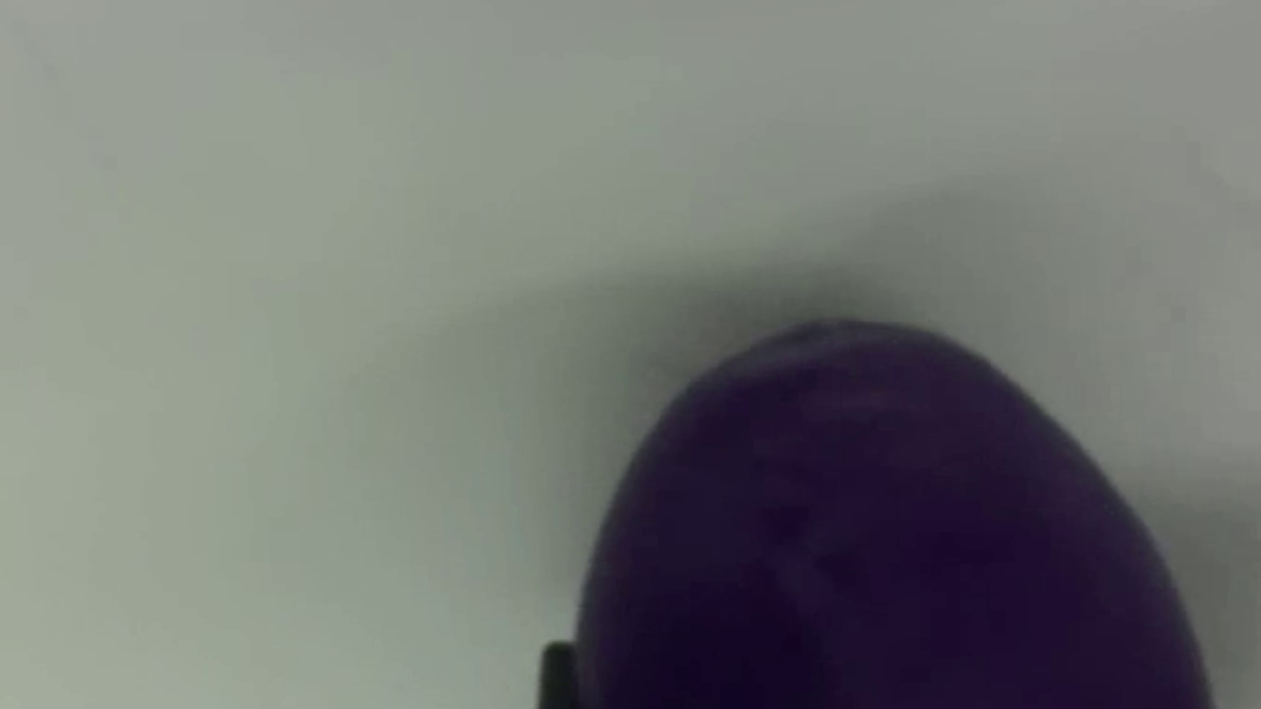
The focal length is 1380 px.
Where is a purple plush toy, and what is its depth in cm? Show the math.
Location: (891, 621)
Opposite edges: (576, 677), (1203, 677)
Span in pixels = 1203 - 576 = 627 px
Real span ≈ 6.0 cm
Distance from the camera = focal length * real span / span in pixels = 1380 * 6.0 / 627 = 13.2 cm
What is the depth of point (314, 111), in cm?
17.3
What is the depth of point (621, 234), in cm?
16.9
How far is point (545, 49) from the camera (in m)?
0.165
